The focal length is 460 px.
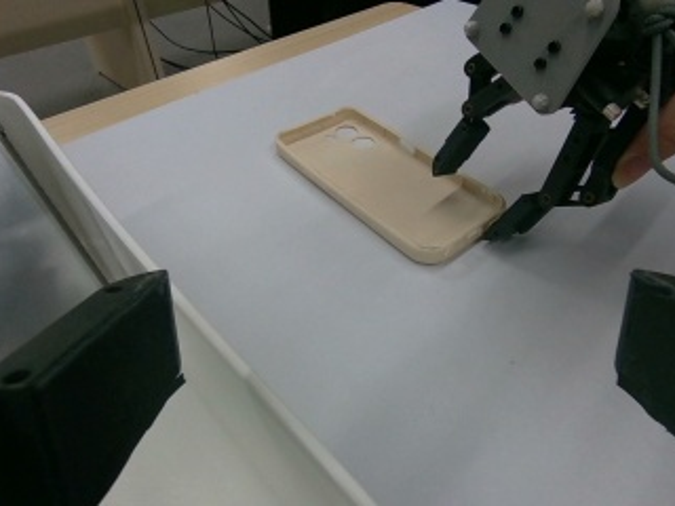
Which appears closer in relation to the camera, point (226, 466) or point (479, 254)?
point (226, 466)

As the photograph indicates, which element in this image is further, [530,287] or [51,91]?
[51,91]

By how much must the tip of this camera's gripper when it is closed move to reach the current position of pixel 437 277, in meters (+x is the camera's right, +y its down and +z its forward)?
(0.043, 0.007, 0.150)

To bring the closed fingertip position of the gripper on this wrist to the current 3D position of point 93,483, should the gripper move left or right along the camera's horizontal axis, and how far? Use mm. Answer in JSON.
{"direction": "left", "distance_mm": 50}

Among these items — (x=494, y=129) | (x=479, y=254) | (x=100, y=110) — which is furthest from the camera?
(x=100, y=110)

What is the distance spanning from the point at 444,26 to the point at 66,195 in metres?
0.474

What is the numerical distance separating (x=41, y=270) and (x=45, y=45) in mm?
1563

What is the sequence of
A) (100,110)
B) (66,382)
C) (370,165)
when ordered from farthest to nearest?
(100,110)
(370,165)
(66,382)

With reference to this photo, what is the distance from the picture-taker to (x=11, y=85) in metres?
1.962

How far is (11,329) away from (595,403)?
0.278m

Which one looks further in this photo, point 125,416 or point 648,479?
point 648,479

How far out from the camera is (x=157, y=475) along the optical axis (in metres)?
0.190

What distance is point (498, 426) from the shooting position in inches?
7.83

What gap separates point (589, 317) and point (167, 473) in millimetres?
219

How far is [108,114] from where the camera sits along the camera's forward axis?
1.463ft

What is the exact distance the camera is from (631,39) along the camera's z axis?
18.4 cm

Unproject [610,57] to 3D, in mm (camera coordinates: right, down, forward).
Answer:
(122, -87, 197)

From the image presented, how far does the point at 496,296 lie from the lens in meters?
0.252

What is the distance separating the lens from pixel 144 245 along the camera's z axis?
0.933 ft

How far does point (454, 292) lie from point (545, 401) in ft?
0.241

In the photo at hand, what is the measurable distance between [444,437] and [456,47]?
0.437 metres

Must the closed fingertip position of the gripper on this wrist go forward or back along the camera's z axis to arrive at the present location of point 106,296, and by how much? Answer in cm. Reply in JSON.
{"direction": "back", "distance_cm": 3.1}

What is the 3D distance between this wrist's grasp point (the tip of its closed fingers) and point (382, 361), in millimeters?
120

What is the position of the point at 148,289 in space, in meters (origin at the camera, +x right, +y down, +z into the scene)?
(-0.033, 0.007, 0.083)

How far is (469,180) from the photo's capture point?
317mm

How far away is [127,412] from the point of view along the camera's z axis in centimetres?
7.6

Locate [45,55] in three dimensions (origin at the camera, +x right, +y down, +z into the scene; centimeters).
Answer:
(-134.8, -91.3, 217.2)
